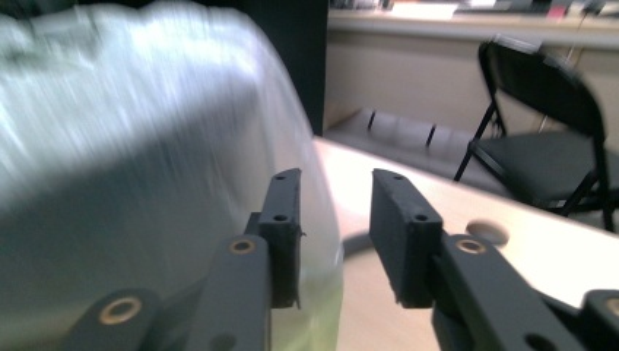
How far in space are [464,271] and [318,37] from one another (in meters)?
1.510

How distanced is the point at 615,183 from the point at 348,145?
1307 mm

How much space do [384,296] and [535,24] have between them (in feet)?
4.350

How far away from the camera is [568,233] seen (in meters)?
0.400

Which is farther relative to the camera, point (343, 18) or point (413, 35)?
point (343, 18)

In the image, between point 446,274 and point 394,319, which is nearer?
point 446,274

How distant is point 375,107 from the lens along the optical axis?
5.873 ft

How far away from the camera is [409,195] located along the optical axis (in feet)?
0.286

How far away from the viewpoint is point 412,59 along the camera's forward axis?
1527 mm

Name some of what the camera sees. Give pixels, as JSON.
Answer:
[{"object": "film", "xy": [132, 146]}]

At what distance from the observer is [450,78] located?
1.448m

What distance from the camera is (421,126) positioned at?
2151 millimetres

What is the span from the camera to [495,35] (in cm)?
125.4

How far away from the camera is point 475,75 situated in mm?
1374

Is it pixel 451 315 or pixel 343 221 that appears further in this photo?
pixel 343 221

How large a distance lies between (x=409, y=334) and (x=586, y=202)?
0.809m

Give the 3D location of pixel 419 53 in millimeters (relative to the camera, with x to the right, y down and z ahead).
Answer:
(523, -569, 1488)

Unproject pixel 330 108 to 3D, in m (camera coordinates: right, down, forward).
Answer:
(0.148, -0.439, 2.140)
